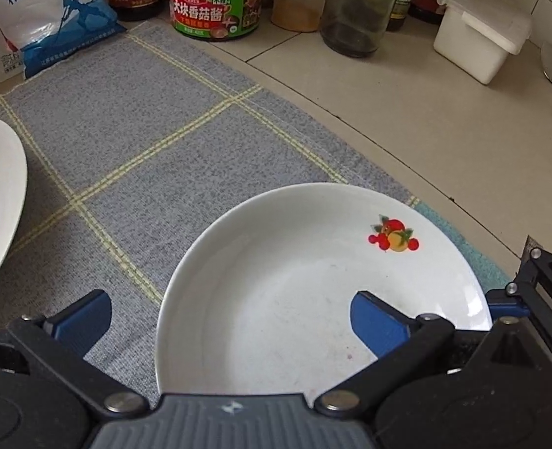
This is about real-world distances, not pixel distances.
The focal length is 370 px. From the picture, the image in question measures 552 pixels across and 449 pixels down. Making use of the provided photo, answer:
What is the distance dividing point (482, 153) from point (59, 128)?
1.214 feet

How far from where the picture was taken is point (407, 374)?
0.239ft

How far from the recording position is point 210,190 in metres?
0.233

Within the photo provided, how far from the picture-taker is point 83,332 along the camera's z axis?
0.106m

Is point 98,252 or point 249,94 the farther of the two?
point 249,94

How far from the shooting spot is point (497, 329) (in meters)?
0.085

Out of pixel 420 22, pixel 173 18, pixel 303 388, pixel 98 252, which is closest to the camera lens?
pixel 303 388

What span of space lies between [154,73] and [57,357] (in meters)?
0.276

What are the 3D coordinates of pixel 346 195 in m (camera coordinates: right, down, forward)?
(0.041, -0.016, 0.210)

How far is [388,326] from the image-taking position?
0.114 m

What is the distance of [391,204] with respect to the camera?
0.210m

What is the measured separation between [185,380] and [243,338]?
0.041 metres

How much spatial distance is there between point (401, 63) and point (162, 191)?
29.6 cm

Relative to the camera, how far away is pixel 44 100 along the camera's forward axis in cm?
25.4

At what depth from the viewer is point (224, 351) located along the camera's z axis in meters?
0.179

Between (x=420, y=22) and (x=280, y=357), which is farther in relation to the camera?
(x=420, y=22)

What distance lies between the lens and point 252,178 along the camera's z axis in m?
0.243

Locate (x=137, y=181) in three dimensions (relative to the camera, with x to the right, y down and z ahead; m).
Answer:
(-0.090, -0.028, 0.228)

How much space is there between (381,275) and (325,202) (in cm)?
5.6

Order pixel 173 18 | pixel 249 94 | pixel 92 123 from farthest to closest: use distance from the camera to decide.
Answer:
pixel 173 18 > pixel 249 94 > pixel 92 123

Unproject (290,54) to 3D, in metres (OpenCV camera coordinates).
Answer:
(0.018, -0.166, 0.333)

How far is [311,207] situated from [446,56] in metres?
0.328

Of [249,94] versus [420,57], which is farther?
[420,57]
